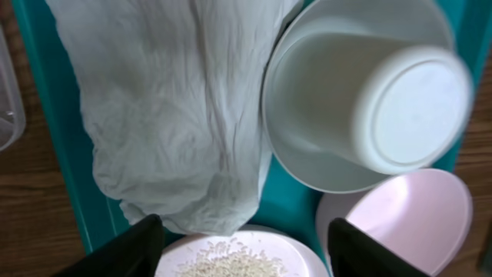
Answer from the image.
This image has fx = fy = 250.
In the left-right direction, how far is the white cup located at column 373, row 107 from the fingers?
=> 2.0 inches right
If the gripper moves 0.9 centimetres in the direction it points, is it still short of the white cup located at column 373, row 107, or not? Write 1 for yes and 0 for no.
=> 1
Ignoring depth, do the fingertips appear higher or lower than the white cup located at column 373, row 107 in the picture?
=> lower
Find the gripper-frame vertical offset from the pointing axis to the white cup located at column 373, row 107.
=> 1.6 inches up
